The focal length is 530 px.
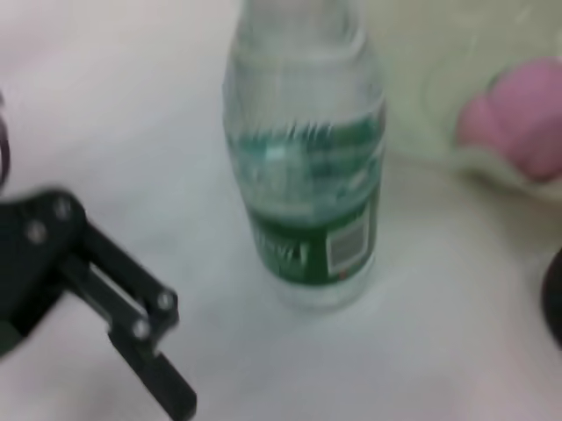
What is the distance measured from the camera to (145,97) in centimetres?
36.8

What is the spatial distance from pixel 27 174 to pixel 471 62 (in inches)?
11.44

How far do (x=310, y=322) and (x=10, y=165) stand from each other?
0.222 metres

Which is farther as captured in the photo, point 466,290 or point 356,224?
point 466,290

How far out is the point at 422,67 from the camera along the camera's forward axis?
34.0 cm

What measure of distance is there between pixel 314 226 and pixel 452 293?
10.2cm

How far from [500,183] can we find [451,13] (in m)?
0.124

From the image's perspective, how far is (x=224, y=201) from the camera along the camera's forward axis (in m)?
0.313

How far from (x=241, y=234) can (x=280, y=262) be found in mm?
68

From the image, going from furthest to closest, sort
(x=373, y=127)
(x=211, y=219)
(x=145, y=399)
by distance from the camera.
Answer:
1. (x=211, y=219)
2. (x=145, y=399)
3. (x=373, y=127)

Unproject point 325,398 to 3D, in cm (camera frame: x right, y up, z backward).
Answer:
(1.8, -8.6, -24.6)

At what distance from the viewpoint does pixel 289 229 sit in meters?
0.209

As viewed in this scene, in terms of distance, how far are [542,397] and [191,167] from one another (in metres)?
0.224

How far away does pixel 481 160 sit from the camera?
0.930ft

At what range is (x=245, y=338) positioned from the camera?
266mm

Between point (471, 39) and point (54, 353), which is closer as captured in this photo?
point (54, 353)

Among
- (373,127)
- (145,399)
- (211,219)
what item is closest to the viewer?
(373,127)

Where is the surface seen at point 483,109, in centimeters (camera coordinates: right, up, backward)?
(10.1, 5.3, -27.6)

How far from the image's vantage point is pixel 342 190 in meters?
0.196

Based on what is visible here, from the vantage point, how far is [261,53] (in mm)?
166

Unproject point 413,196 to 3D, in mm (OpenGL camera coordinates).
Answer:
(72, 8, -302)

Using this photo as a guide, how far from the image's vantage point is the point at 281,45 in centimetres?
15.9

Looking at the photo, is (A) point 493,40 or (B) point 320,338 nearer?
(B) point 320,338
